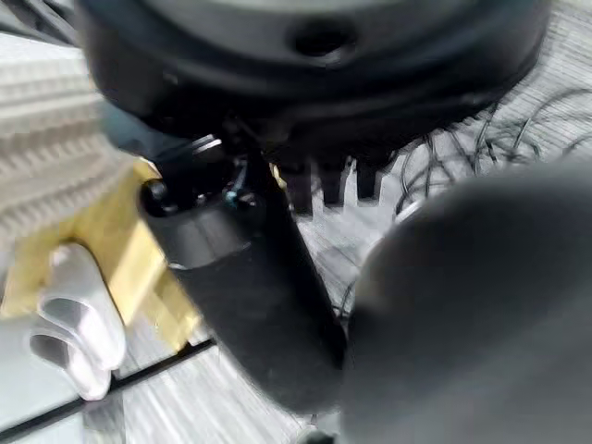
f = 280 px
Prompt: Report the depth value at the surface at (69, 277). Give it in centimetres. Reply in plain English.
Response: The surface at (69, 277) lies at roughly 49.9 cm from the camera.

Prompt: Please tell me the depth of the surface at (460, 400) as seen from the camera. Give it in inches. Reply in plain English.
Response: Relative to the camera, the surface at (460, 400) sits at a depth of 2.6 in.

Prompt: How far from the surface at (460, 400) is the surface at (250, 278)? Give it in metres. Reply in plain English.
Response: The real-world distance between the surface at (250, 278) and the surface at (460, 400) is approximately 0.058 m.

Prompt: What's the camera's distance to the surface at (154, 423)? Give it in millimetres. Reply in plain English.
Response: The camera is separated from the surface at (154, 423) by 943 mm.

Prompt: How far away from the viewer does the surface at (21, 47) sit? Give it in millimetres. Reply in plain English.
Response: The surface at (21, 47) sits 192 mm from the camera.

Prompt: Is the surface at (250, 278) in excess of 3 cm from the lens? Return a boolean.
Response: True

